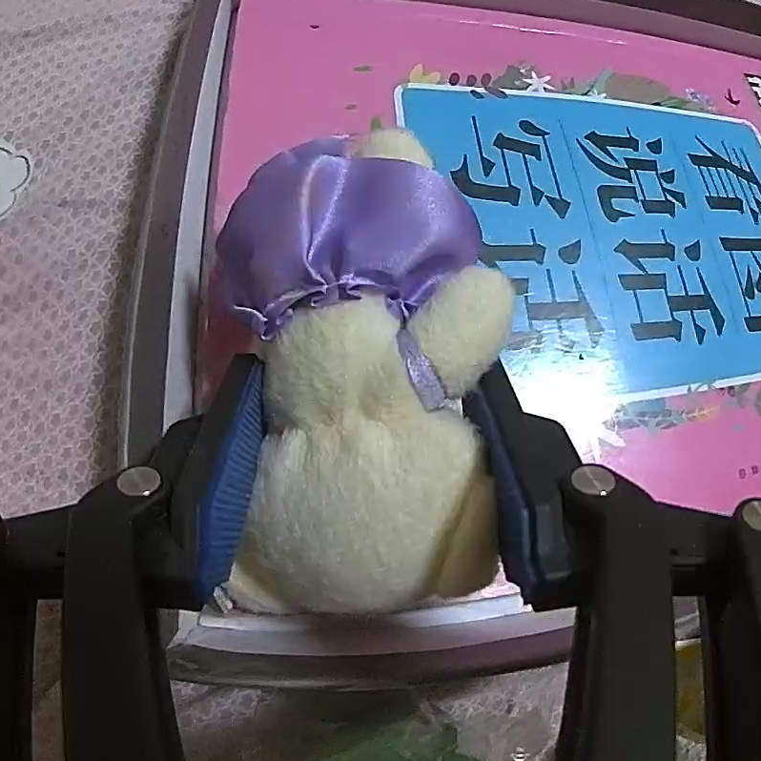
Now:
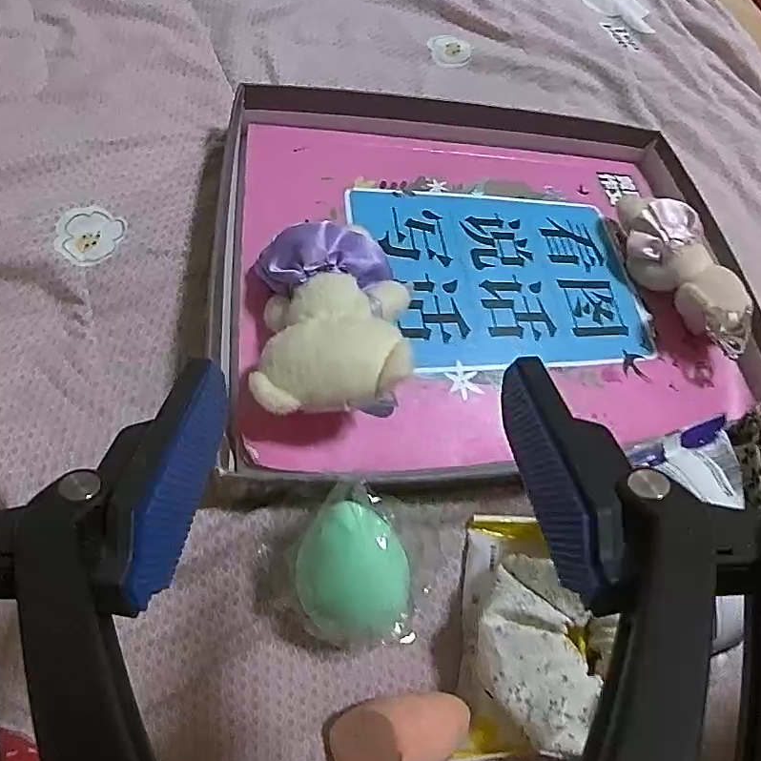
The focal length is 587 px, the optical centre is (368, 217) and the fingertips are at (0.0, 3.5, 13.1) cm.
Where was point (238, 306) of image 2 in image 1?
[209, 291]
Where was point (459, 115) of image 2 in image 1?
out of view
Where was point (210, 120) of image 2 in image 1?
out of view
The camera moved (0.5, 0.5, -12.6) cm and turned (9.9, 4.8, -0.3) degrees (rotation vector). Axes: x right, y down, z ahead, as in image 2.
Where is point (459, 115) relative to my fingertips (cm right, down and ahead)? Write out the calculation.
In image 1: out of view, so can't triangulate
Estimated depth ~ 36.7 cm
Right of the camera ~ 5.8 cm
Down from the camera ~ -6.5 cm
Offset = (right, down, depth) - fingertips = (5.8, -6.5, 36.7) - (0.0, 3.5, 13.1) = (5.8, -10.0, 23.6) cm
Between the fingers? no
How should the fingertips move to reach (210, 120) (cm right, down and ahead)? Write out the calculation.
In image 1: out of view, so can't triangulate
Estimated depth ~ 34.1 cm
Right of the camera ~ -9.5 cm
Down from the camera ~ -5.8 cm
Offset = (right, down, depth) - fingertips = (-9.5, -5.8, 34.1) - (0.0, 3.5, 13.1) = (-9.5, -9.3, 21.0) cm
Between the fingers? no
